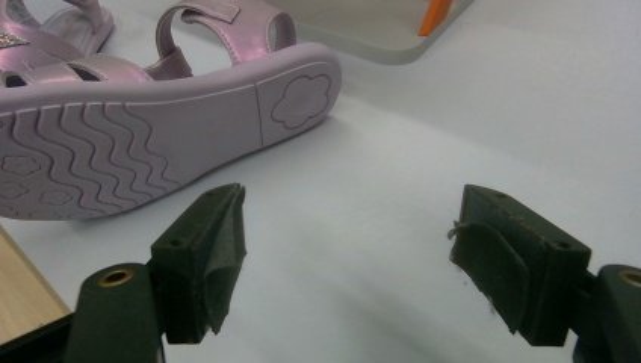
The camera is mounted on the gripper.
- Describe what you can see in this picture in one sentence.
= Pinkish-purple footwear with a wavy-patterned sole lies on a white surface beyond my two dark, open gripper fingers, with a light wood-coloured edge at the lower left and part of a pale object with an orange piece at the top.
- Need to know the nearer one: the spot at (413, 115) or the spot at (517, 250).
= spot at (517, 250)
- In this picture, how far from the camera is the spot at (393, 180)? I need it in inches. Leave out the unit.
= 7.1
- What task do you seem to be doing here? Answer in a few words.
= Possibly picking up a sandal
- How far is the spot near (422, 197) to the spot at (517, 250)? I need it in inches. Leave out the unit.
= 4.0
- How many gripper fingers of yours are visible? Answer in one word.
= Two
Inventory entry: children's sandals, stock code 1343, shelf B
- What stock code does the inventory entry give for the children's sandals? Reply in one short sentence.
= The stock code is 1343.
